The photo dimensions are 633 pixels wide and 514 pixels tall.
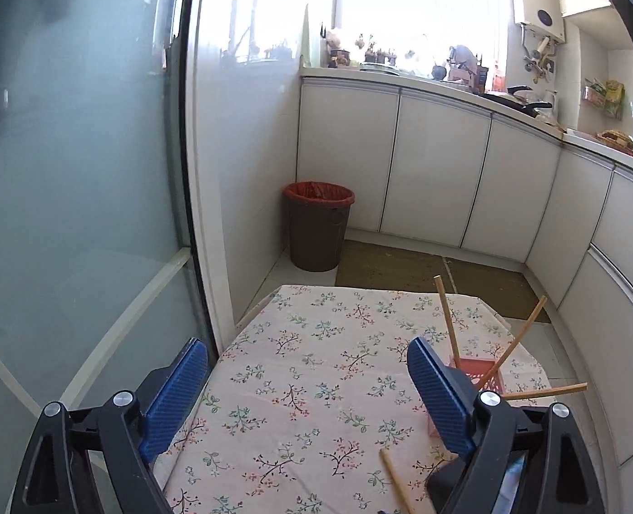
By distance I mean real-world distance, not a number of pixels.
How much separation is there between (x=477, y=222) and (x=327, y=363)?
3.497 ft

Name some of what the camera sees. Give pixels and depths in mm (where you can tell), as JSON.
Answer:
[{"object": "red liner", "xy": [319, 192], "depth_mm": 1144}, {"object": "frosted glass door", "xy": [59, 198]}, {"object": "holder", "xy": [482, 368], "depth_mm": 309}, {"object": "loose chopstick", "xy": [399, 489], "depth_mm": 241}]

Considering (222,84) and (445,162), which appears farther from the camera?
(445,162)

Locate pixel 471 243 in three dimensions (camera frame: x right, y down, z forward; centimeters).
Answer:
(74.1, -7.1, 119.3)

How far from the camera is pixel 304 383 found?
383 mm

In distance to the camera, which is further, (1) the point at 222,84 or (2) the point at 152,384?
(1) the point at 222,84

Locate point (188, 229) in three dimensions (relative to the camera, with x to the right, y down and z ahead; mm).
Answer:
(-153, -34, 310)

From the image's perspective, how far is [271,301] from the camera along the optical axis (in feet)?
1.739

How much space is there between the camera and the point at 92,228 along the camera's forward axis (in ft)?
0.570

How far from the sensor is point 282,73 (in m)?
0.785

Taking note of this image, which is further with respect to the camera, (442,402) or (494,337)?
(494,337)

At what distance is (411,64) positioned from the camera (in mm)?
1319

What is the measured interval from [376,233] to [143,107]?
1.164m

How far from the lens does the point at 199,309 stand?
14.66 inches

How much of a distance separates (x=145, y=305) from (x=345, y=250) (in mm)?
1055

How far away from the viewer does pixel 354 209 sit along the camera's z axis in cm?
123.4

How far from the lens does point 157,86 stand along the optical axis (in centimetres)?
20.9

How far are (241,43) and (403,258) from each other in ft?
3.479
